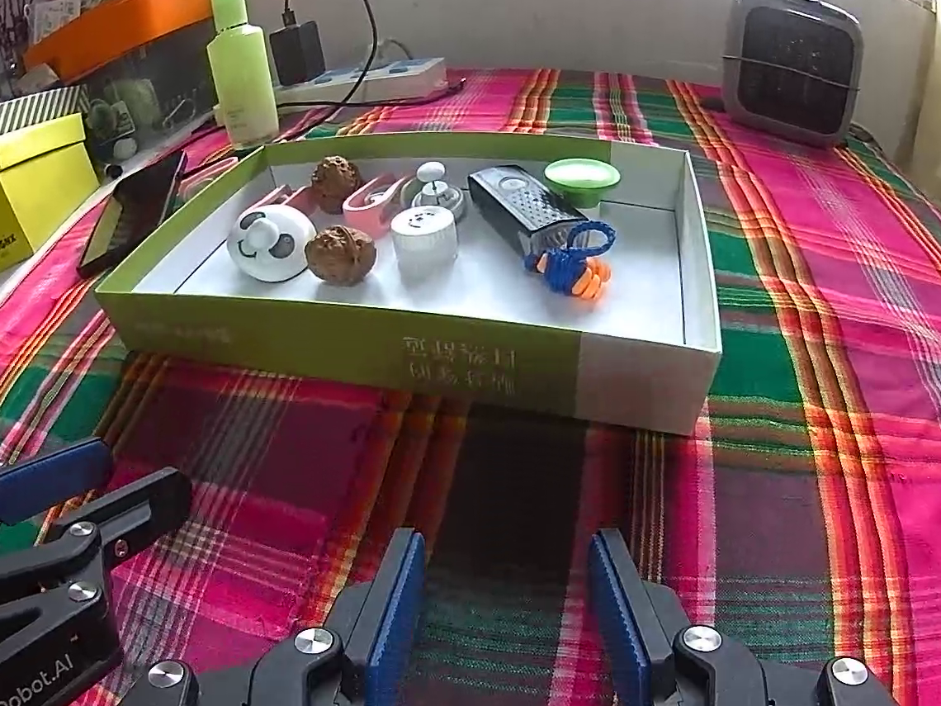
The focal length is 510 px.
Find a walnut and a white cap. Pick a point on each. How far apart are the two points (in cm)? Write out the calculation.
Walnut: pixel (342, 255), depth ≈ 18.5 cm
White cap: pixel (424, 236), depth ≈ 19.2 cm
Gap in the image plane ≈ 3.3 cm
Depth gap = 19.2 − 18.5 = 0.7 cm
Straight-line distance = √(gap in the image plane² + depth gap²) = √(3.3² + 0.7²) = 3.4 cm
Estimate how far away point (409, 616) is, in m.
0.099
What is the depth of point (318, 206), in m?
0.248
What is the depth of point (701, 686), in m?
0.070
